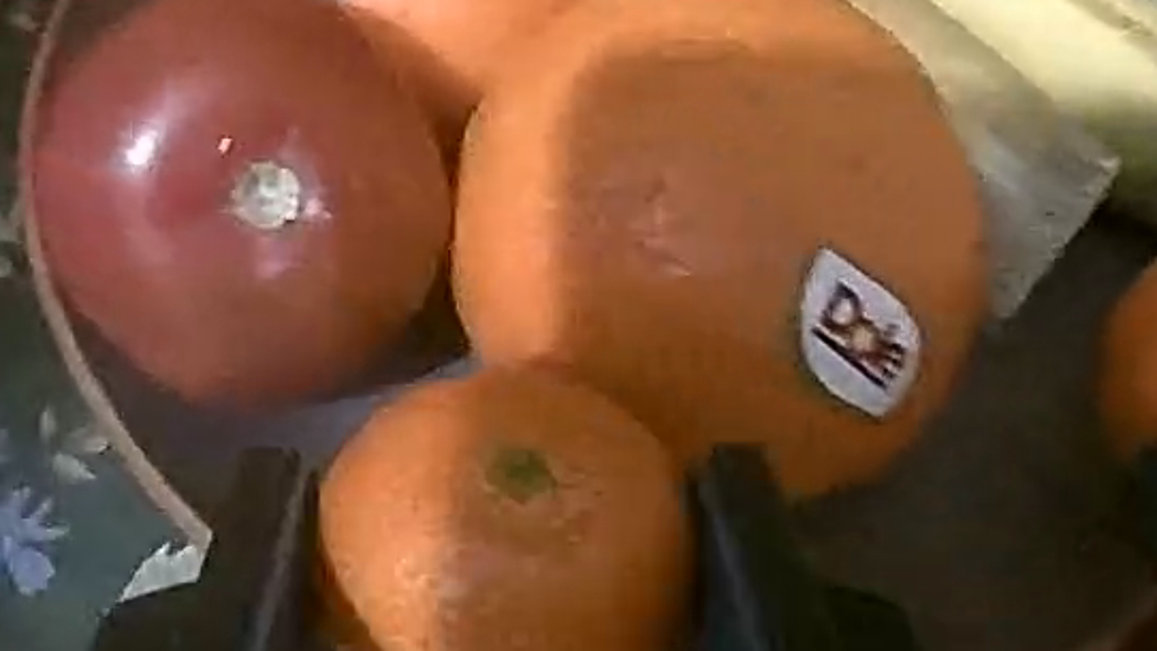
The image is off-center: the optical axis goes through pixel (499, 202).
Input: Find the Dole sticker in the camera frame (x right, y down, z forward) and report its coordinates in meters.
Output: (0.036, 0.019, 0.133)
